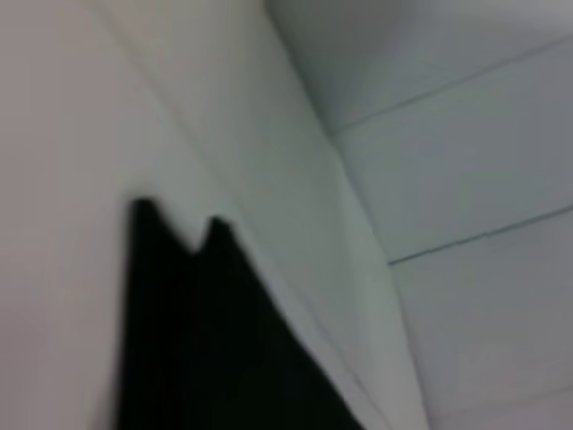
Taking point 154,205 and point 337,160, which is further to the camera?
point 337,160

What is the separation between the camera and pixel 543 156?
3.656 feet

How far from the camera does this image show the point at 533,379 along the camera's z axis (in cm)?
100.7

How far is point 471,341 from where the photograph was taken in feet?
3.61

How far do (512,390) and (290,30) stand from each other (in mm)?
766

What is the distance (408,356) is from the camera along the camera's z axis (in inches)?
42.90

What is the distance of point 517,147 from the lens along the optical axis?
1103mm

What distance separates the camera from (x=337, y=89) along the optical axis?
1.03 m

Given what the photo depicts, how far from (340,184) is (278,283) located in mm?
564

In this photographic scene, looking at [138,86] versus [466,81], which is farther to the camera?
[466,81]

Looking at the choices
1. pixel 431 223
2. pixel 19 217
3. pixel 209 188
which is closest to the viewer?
pixel 19 217

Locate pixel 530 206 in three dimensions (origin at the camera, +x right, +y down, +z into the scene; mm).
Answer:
(538, -26, 1187)

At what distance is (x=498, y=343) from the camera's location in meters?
1.07

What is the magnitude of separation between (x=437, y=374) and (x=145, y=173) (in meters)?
0.93

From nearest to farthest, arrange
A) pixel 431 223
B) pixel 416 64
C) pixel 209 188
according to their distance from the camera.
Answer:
pixel 209 188 → pixel 416 64 → pixel 431 223

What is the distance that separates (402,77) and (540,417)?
2.145 feet

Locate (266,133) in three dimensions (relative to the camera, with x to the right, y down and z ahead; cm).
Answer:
(-1.6, -9.7, 61.7)

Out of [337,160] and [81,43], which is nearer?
[81,43]

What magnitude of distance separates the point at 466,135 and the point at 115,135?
0.92 metres

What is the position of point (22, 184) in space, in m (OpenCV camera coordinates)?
(-0.101, -0.014, 0.216)

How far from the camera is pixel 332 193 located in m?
0.89

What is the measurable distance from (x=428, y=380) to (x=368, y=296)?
32.1 cm

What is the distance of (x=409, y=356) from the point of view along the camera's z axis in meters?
1.10
